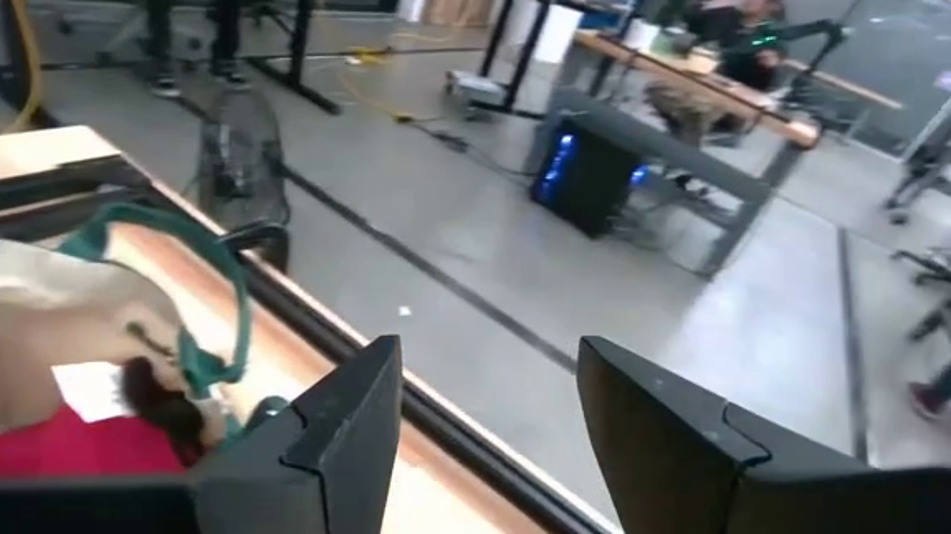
What is the depth gap between the gripper fingertips and the bag located at (28,309), along the approach direction only, in inches? Just the number.
=> 6
You're trying to reach the bag located at (28,309). Move left or right?
=> left
